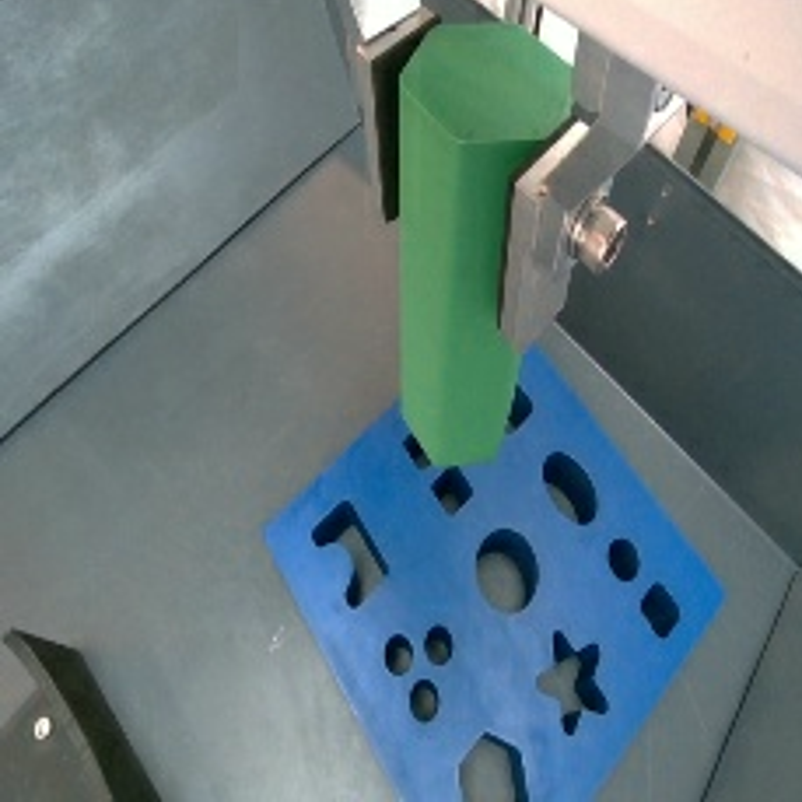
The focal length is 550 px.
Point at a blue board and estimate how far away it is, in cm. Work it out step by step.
Pixel: (383, 558)
Opposite edges: (355, 707), (642, 489)
Size in pixels = sqrt((642 - 355)^2 + (707 - 489)^2) = 360 px
True size ≈ 22.7 cm
Distance = focal length * true size / size in pixels = 550 * 22.7 / 360 = 34.7 cm
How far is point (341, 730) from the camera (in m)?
0.376
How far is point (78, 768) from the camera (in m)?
0.355
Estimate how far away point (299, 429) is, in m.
0.456
